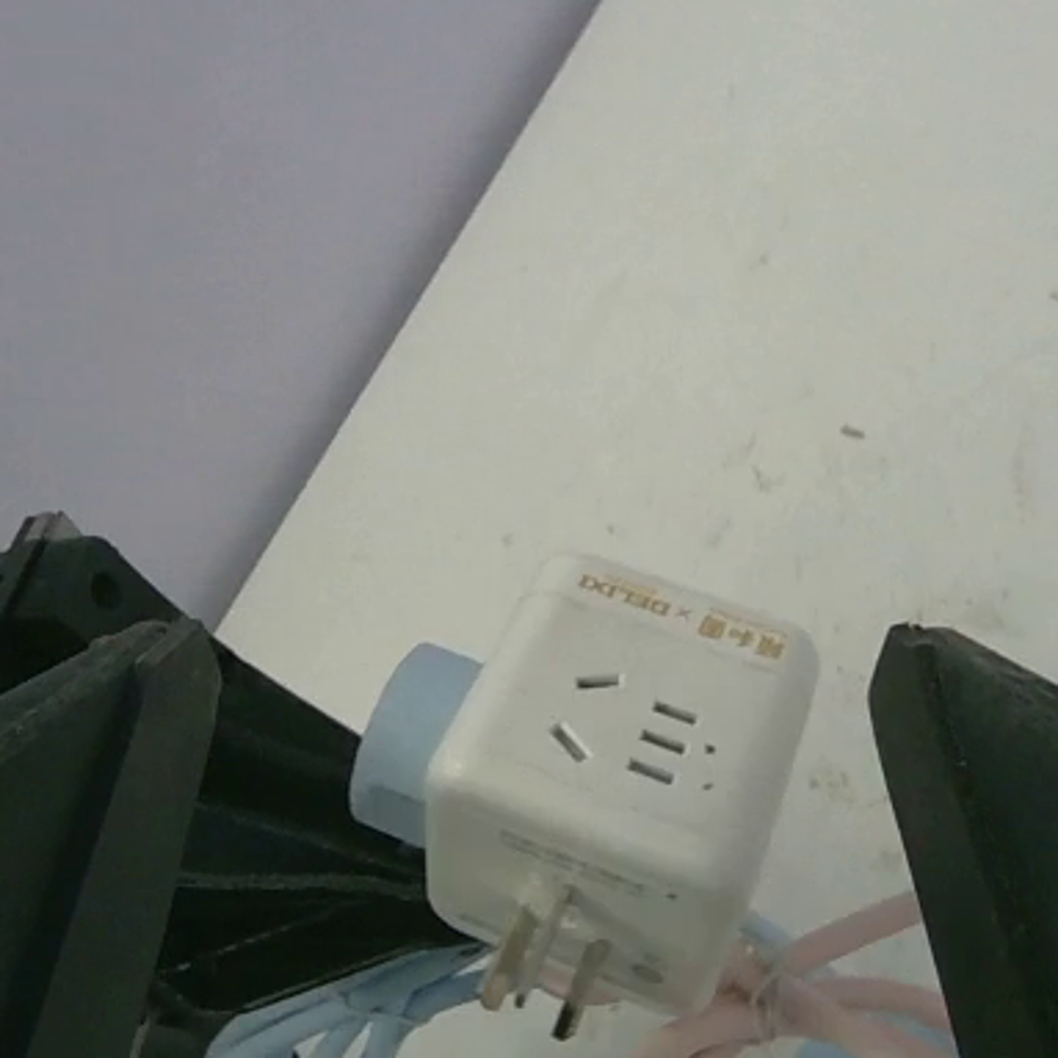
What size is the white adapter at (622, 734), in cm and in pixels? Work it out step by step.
Physical size ≈ 7.2 cm
Opposite edges: (540, 984), (672, 585)
Size in pixels = sqrt((672 - 540)^2 + (984 - 585)^2) = 420 px
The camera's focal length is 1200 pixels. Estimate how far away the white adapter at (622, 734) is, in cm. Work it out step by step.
Distance from the camera = focal length * physical size / size in pixels = 1200 * 7.2 / 420 = 20.6 cm
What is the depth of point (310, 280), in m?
0.772
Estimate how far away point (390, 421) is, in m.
0.740
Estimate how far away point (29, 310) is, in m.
0.687
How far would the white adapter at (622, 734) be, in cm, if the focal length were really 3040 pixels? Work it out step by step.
Distance from the camera = focal length * physical size / size in pixels = 3040 * 7.2 / 420 = 52.1 cm
